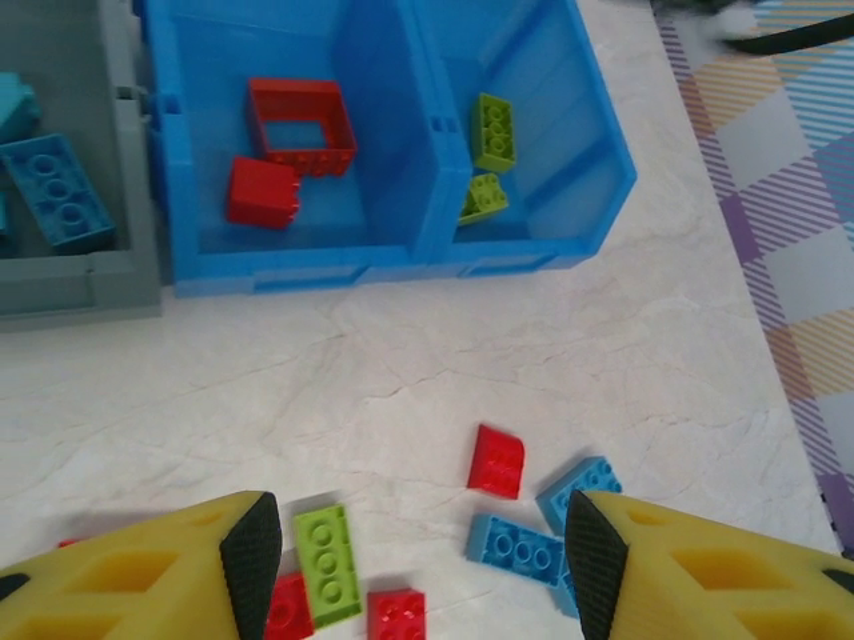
In this image, is the red brick located at (262, 191) narrower than 3 inches? Yes
Report the point-to-point distance between the grey bin located at (80, 283) and the red brick located at (262, 191). Use inches. 4.7 inches
What's the camera's distance to the red brick located at (262, 191)? Use inches. 12.9 inches
